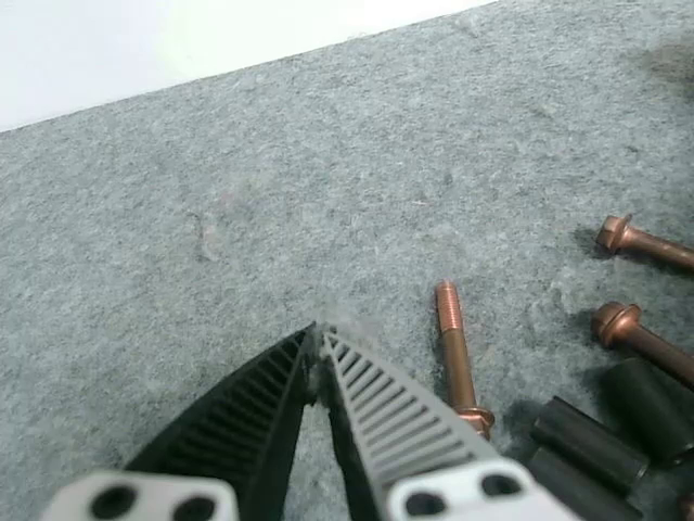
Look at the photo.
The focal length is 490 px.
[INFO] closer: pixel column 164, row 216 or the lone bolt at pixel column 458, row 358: The lone bolt at pixel column 458, row 358
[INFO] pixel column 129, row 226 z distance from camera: 31cm
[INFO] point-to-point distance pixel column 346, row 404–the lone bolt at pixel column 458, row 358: 11cm
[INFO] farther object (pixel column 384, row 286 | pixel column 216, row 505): Pixel column 384, row 286
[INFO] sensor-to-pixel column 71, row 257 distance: 30cm
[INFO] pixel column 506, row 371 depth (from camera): 20cm
